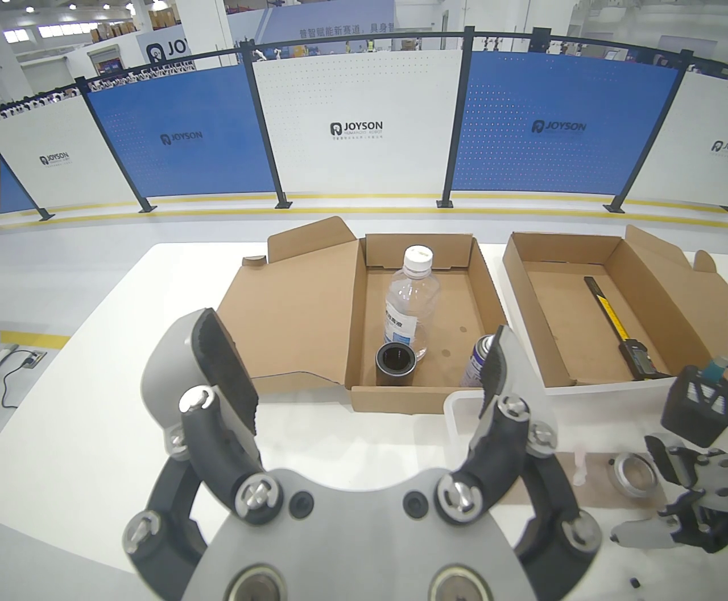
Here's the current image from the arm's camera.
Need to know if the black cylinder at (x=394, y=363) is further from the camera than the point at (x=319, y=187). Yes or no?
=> No
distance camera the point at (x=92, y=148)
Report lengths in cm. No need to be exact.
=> That's 230 cm.
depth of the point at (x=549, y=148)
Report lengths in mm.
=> The camera is 1969 mm from the point at (x=549, y=148).
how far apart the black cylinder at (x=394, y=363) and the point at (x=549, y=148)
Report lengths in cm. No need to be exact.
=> Straight line: 251 cm.
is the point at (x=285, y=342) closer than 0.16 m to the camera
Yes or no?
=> No
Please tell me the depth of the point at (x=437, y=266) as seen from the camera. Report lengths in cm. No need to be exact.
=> 54 cm.
